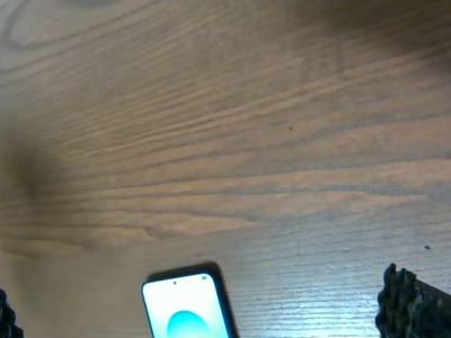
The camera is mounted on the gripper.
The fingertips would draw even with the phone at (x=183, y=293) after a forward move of 6.3 inches.
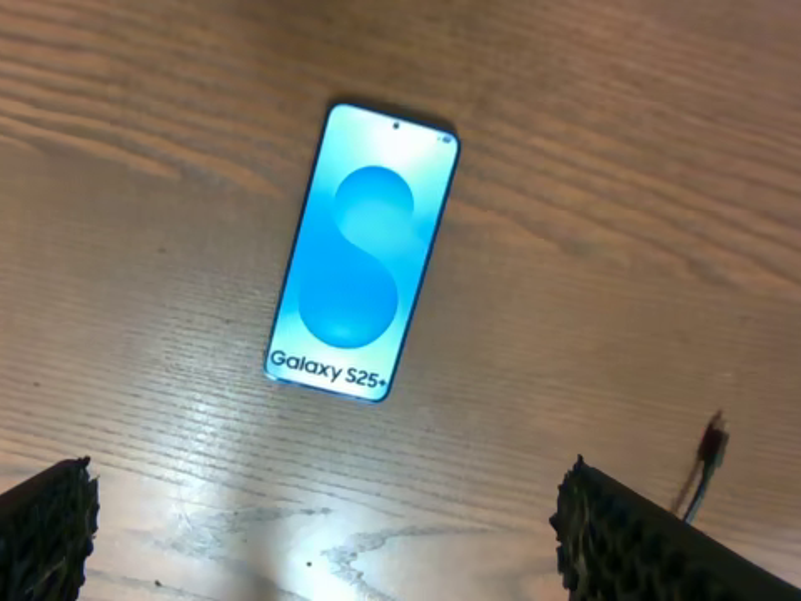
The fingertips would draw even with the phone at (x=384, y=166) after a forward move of 8.8 inches.
